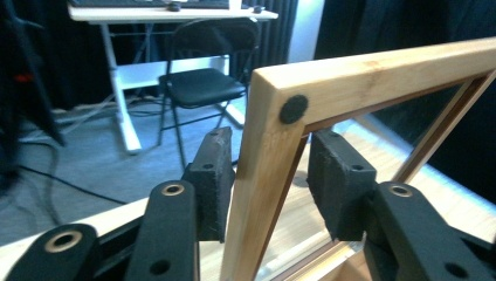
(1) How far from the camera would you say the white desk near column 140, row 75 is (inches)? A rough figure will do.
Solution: 62 inches
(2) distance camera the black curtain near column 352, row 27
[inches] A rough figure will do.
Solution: 50 inches
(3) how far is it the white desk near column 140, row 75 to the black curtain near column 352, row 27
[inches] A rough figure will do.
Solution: 49 inches
